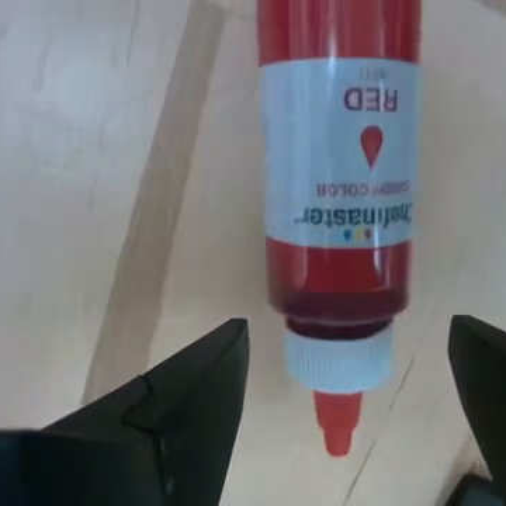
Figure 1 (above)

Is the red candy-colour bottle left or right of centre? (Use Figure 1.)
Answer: right
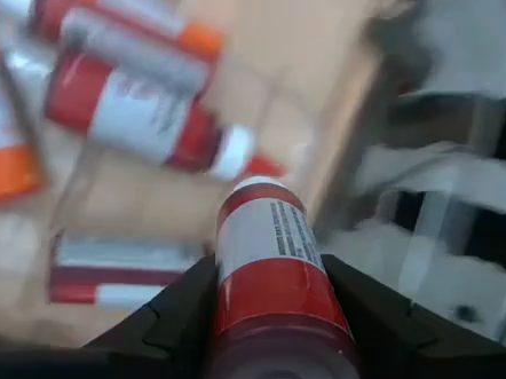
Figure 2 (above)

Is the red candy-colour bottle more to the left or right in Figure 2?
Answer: left
